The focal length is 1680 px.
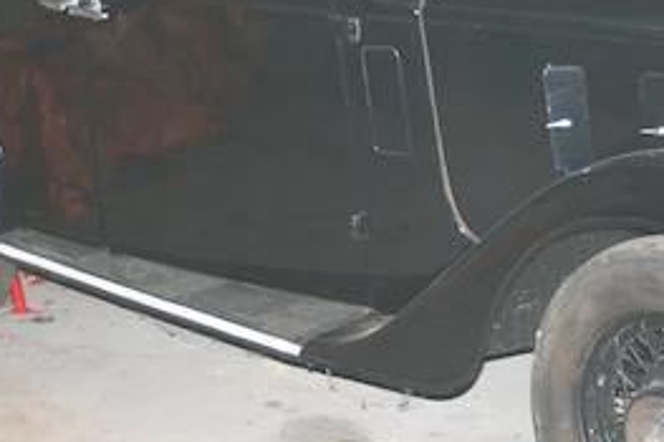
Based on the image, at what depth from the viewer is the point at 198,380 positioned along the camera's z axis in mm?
4526

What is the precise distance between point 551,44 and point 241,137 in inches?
34.2

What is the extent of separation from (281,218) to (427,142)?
1.58 feet

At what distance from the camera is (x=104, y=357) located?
4.69m

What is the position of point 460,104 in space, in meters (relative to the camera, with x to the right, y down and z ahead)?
(0.28, -0.25, 3.60)

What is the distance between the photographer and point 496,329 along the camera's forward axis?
11.5 feet

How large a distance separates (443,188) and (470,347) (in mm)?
407

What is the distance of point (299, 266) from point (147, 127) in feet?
1.74

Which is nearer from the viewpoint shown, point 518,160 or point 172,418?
point 518,160

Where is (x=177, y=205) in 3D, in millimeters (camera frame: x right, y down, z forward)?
(-377, -39, 4187)

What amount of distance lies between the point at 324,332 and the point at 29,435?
88 centimetres

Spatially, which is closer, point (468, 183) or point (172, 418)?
point (468, 183)

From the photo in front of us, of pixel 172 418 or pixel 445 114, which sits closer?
pixel 445 114

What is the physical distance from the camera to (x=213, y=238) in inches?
163

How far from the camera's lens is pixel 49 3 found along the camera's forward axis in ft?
14.0

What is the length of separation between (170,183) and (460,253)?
2.80 ft

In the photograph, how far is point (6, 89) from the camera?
4.50m

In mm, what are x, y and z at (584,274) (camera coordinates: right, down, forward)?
(488, 103, 3239)

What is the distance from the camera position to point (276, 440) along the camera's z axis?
4.15m

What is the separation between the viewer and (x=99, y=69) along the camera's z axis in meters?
4.22

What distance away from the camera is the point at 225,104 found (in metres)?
3.98
